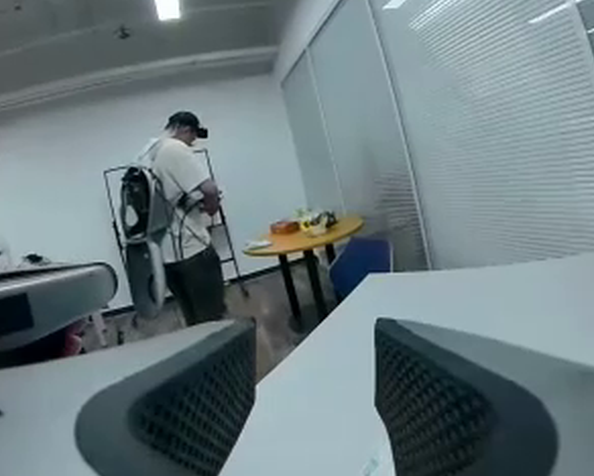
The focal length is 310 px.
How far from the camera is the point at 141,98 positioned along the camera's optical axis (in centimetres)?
364.3

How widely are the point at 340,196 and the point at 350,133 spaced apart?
0.76 m

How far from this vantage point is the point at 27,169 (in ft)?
11.05

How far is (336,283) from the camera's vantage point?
1.73 metres

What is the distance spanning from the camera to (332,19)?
2086mm

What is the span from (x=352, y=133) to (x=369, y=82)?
1.686 feet

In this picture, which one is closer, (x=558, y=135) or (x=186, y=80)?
(x=558, y=135)

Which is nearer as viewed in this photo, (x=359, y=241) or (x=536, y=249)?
(x=536, y=249)

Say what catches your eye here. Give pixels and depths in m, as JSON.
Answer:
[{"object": "backpack", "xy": [159, 214], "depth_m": 1.734}]

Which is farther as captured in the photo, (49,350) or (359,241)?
(359,241)

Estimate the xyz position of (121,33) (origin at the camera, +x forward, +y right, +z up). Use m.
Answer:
(2.456, -1.842, 1.989)

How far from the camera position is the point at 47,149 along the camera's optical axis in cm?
341.5

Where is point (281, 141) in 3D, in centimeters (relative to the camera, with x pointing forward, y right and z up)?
(409.0, -21.9, 132.5)

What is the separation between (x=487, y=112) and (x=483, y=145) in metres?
0.16

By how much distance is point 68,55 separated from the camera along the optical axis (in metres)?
3.17

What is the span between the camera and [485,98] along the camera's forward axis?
1.13 metres

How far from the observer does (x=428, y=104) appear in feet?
4.88

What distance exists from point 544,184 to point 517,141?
0.21 m
